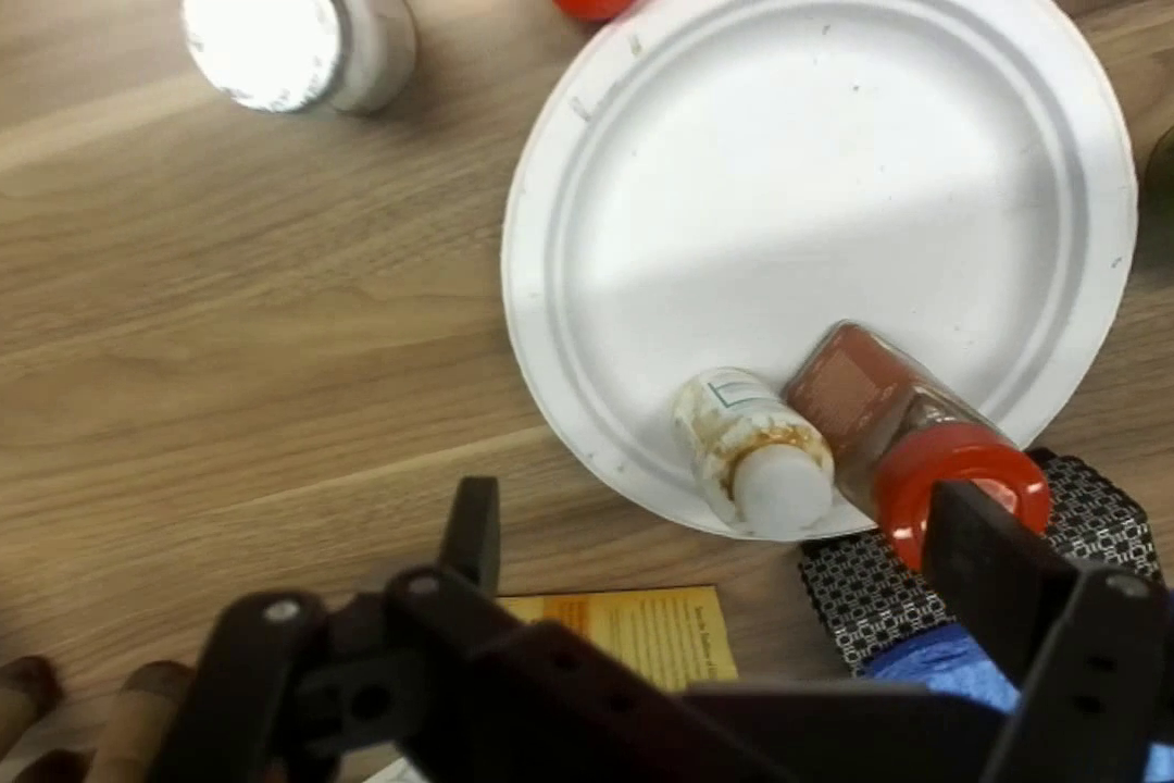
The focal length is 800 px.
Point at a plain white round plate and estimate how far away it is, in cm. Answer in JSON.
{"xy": [790, 173], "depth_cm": 28.6}
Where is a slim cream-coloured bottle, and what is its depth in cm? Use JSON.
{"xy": [752, 434], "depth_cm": 23.9}
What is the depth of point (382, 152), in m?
0.290
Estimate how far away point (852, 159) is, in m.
0.283
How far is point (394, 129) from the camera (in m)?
0.287
